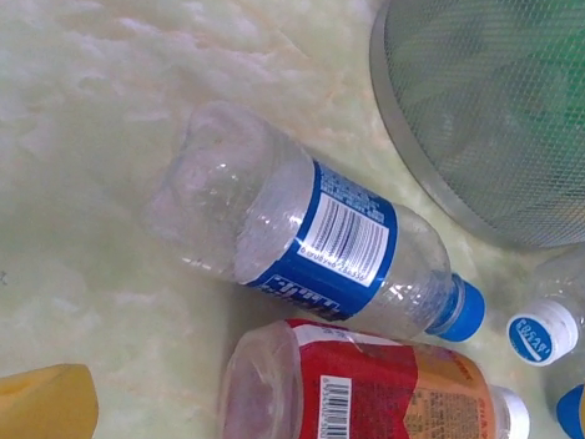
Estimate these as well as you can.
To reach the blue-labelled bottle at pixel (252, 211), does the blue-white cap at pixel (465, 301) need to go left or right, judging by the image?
left
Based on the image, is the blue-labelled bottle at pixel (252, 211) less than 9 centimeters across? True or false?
true
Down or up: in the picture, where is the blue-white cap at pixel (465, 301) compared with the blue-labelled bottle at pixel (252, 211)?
down
